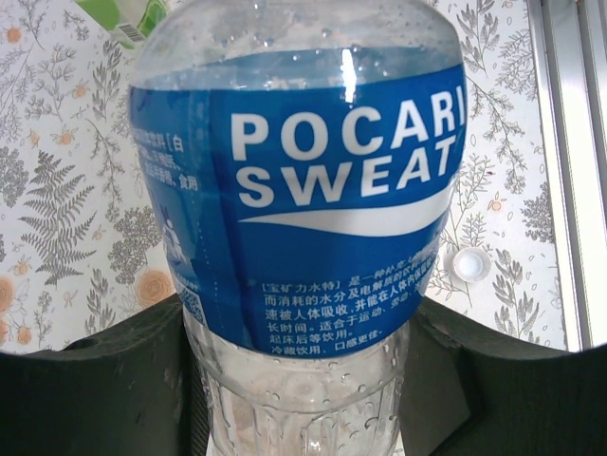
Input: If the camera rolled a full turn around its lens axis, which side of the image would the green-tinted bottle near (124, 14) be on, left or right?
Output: left
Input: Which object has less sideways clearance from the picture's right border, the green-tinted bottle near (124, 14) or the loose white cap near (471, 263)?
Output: the loose white cap
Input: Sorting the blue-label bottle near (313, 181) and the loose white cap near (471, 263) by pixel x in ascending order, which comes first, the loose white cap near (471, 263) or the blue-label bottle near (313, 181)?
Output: the blue-label bottle
